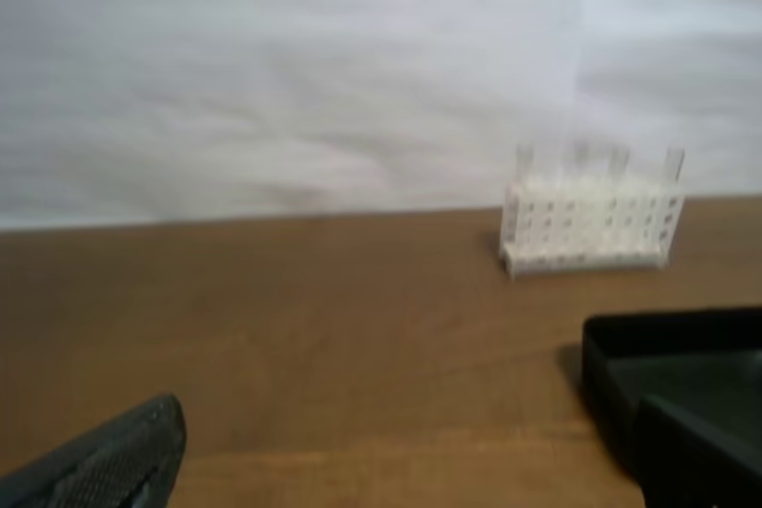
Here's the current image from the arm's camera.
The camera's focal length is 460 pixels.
- The black tray near (x=747, y=366): how far in front of the fingers, along the direction the hand points?
- 232 mm.
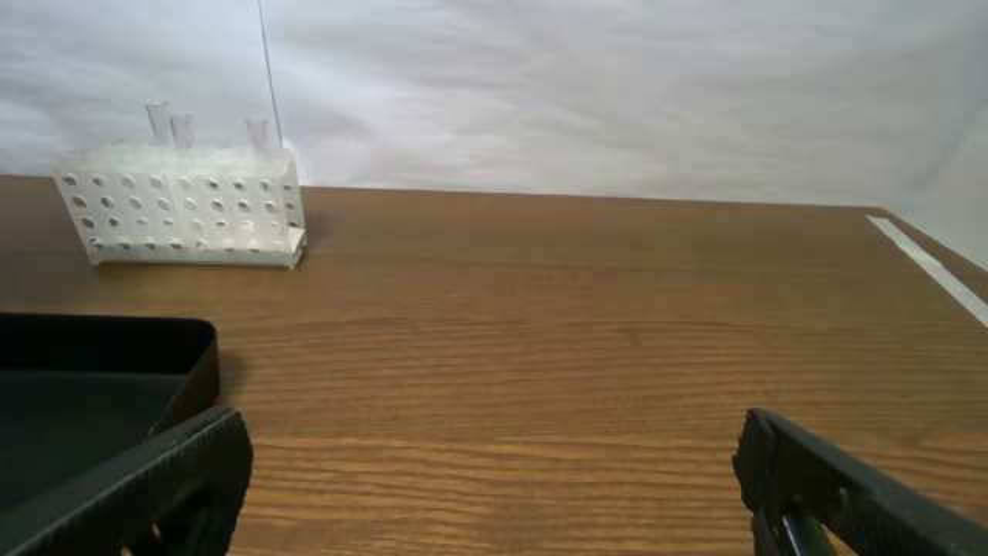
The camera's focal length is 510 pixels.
- The black tray near (x=108, y=377): how far in front of the fingers, along the direction the hand points?
- 184 mm.
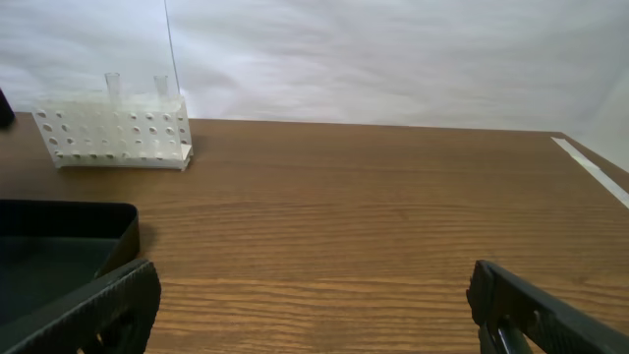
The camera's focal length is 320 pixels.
- The black tray near (x=69, y=240): how far in front of the fingers, along the direction the hand points?
- 184 mm.
